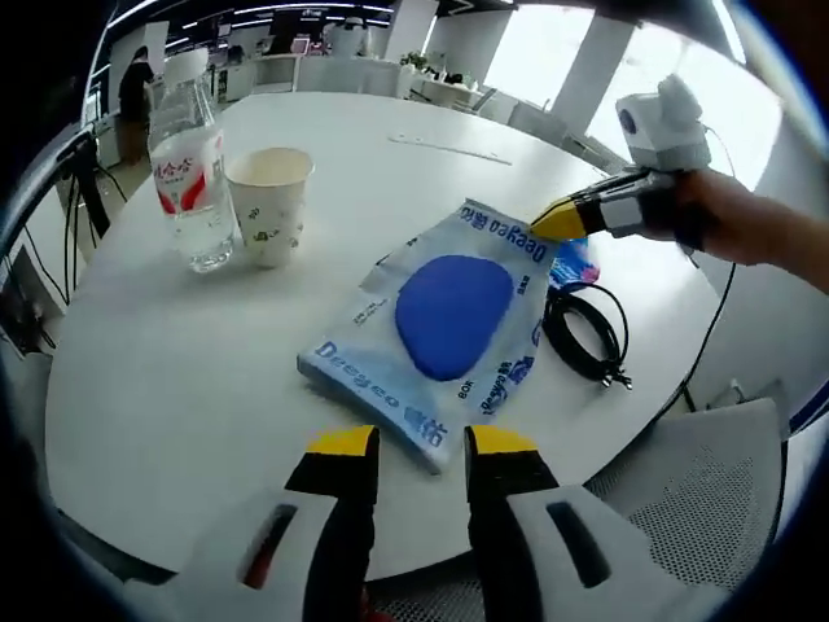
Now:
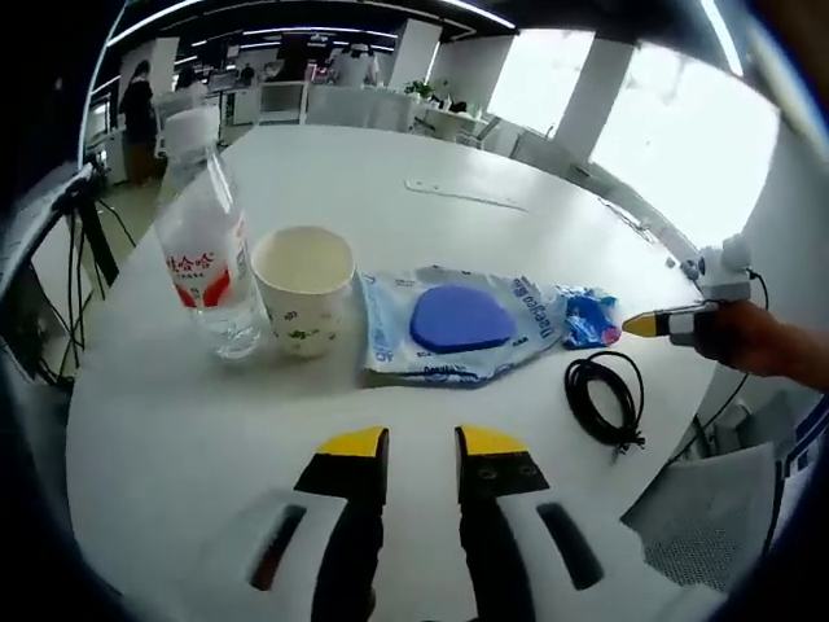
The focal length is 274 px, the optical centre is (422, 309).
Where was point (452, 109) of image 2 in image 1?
[448, 80]
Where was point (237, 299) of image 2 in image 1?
[211, 202]
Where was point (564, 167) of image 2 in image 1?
[560, 139]
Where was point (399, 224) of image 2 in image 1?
[376, 166]
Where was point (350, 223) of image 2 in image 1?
[329, 165]
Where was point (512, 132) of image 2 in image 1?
[508, 104]
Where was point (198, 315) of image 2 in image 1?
[177, 221]
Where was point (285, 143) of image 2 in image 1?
[275, 107]
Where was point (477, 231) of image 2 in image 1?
[455, 174]
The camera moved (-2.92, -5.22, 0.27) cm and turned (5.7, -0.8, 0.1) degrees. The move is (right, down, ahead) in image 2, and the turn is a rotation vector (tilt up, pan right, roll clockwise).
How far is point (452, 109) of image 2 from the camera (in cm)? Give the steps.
Same point in image 1: (448, 80)
Lens distortion: too large to triangulate
Depth ≈ 284.6 cm
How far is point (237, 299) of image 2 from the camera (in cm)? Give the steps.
Same point in image 1: (211, 202)
Lens distortion: too large to triangulate
Depth ≈ 14.5 cm
